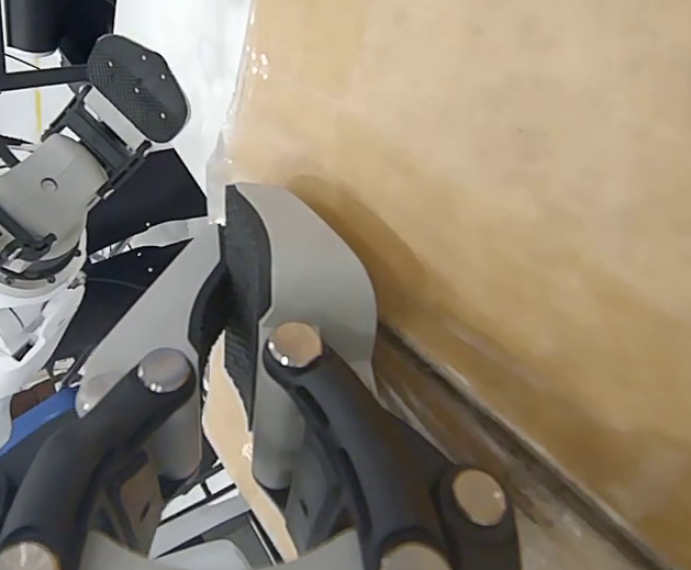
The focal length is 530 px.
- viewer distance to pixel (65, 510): 6.3 cm
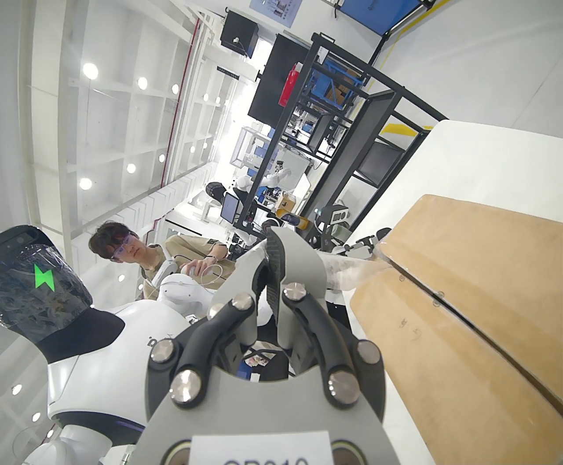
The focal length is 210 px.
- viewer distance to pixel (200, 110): 496.4 cm
